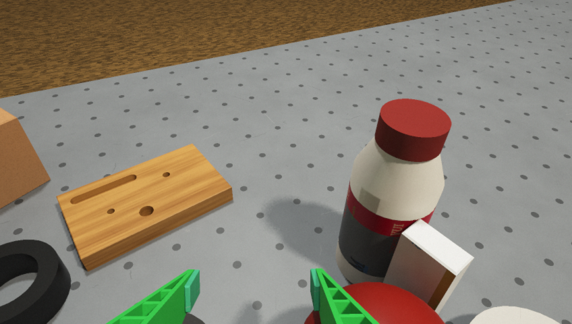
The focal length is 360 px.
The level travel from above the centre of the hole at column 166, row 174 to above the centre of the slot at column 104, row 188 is 1.6 inches.
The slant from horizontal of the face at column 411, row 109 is 0 degrees.
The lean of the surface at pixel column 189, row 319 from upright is 90 degrees.
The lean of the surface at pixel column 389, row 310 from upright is 80 degrees.
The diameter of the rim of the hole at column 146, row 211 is 0.4 inches.
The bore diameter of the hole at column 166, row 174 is 0.2 inches.
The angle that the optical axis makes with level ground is 41 degrees.
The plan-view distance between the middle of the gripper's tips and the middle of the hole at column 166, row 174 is 5.1 inches.
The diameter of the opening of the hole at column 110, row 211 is 0.2 inches.
